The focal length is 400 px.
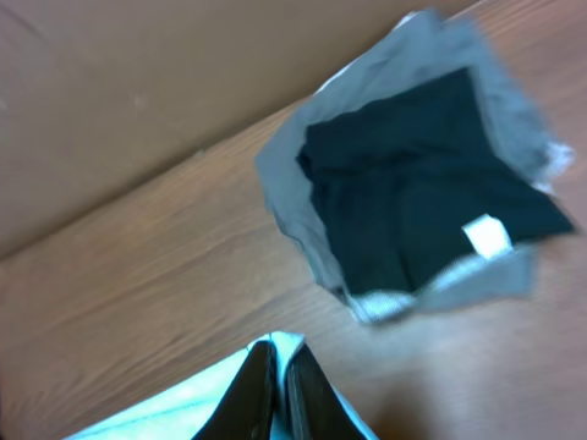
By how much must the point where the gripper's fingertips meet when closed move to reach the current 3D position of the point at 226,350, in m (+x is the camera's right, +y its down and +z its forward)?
(-0.084, 0.136, 0.423)

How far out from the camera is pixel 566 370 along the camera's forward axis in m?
0.394

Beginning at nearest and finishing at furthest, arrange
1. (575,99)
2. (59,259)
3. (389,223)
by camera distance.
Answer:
1. (389,223)
2. (575,99)
3. (59,259)

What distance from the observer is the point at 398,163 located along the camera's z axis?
1.299 ft

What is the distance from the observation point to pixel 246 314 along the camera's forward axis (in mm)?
522

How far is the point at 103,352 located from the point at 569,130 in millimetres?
677

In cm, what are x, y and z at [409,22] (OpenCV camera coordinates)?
(12.1, -20.7, 41.6)

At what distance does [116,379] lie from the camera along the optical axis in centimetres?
56.2

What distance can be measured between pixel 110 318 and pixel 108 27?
411mm

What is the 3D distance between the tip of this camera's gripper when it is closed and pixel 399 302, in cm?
31.7

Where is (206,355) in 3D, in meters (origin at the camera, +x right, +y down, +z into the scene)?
(-0.117, 0.180, 0.526)

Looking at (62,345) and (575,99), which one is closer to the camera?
(575,99)

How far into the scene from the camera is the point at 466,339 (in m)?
0.429

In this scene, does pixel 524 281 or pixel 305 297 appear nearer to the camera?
pixel 524 281

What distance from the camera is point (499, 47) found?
0.501 meters

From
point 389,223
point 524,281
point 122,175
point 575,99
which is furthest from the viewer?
point 122,175

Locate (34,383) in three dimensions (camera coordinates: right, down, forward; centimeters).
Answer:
(-41.1, 25.9, 61.1)

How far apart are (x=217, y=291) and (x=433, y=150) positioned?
0.331m

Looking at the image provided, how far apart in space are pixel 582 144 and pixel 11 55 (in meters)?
0.601

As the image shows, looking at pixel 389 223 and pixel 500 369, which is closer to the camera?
pixel 389 223

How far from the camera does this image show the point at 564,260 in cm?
41.8

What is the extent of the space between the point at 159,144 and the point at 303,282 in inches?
11.47

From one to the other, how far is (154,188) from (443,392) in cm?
49.3

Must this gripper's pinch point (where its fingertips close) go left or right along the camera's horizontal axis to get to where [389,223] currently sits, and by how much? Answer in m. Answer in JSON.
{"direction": "right", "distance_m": 0.093}

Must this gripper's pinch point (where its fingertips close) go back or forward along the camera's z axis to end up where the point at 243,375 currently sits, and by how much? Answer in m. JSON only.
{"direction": "back", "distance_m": 0.022}

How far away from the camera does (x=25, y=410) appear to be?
60.4cm

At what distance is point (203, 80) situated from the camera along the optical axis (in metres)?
0.495
